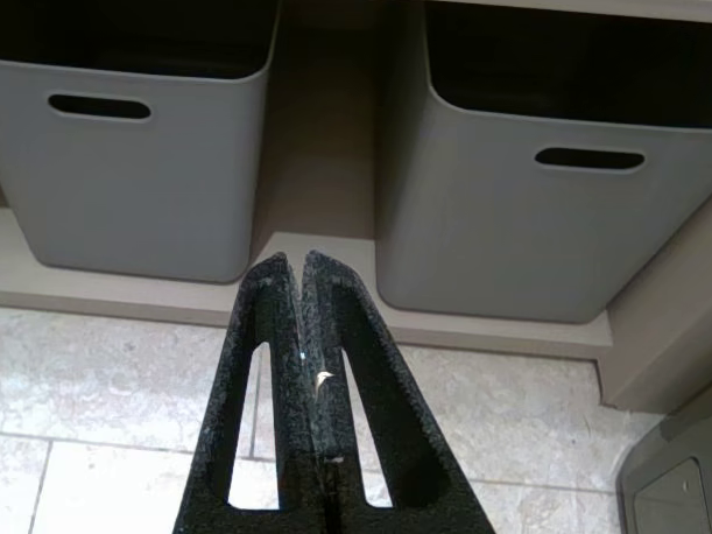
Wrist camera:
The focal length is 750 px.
Between the surface at (522, 278) and the surface at (634, 150), the one that lies farther from the camera is the surface at (522, 278).
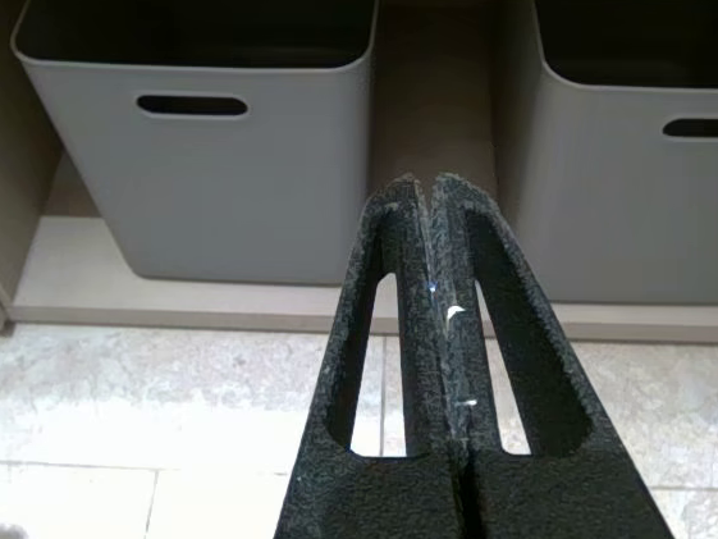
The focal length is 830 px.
Between the surface at (598, 104) and the surface at (178, 364), the one that lies farther from the camera is the surface at (178, 364).
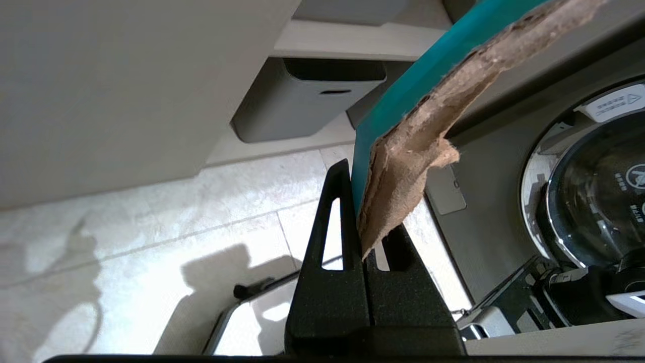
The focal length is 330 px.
Between the surface at (214, 126) and the surface at (633, 131), the one that lies farther from the camera is the surface at (633, 131).
